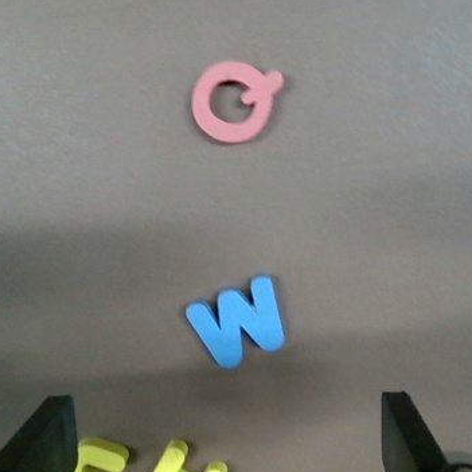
How far ahead of the fingertips, along the approach axis, is the blue letter? Use a full sentence.
Answer:
The along-axis distance from the fingertips to the blue letter works out to 5.7 centimetres.
To line the hand up with the blue letter, how far left or right, and how far up or down? Use a full sentence.
Answer:
Lining the jaws up with the blue letter requires a translation of 0.9 centimetres to the right and 0.7 centimetres up.
